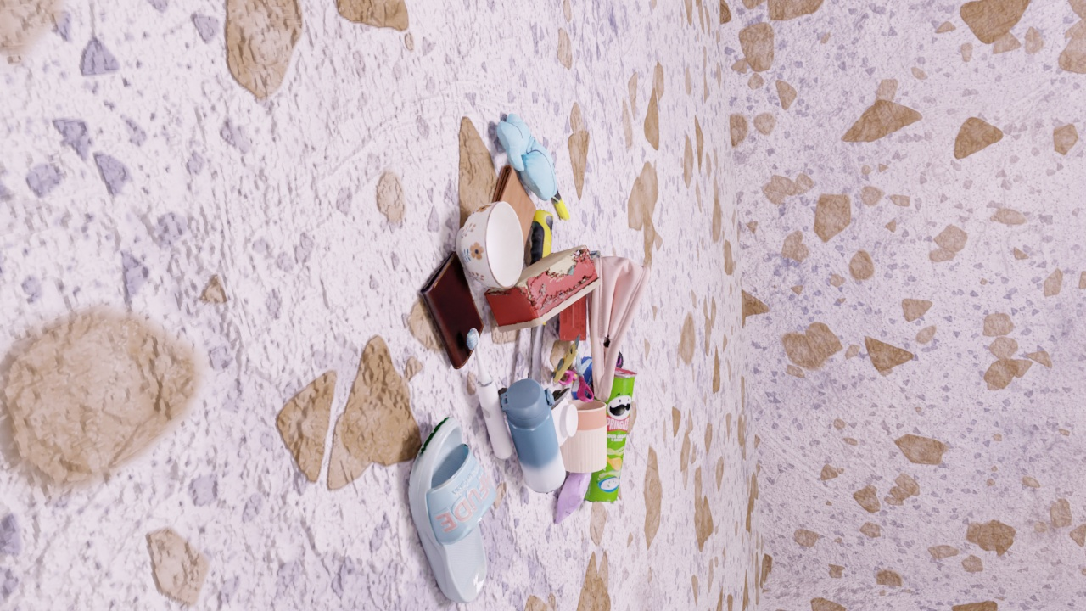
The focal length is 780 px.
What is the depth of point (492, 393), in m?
1.019
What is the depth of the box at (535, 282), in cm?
110.9
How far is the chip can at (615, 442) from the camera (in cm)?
137.9
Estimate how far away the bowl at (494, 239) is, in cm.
102.0
